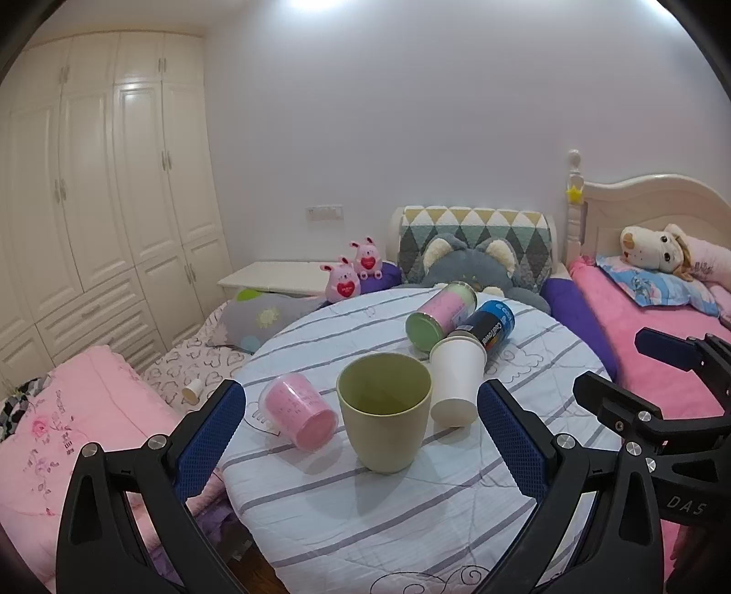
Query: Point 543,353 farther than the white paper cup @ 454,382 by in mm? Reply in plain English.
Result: 81 mm.
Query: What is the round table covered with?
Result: A white cloth with dark stripes is on the table.
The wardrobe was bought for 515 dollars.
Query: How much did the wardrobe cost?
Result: 515 dollars
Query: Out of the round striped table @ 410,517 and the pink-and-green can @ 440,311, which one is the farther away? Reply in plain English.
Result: That would be the pink-and-green can.
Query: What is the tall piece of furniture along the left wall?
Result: It is a white wardrobe with several doors and drawers.
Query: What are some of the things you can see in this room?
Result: There are cups and cans on a round table, with beds, pillows, plush toys and a white wardrobe around it.
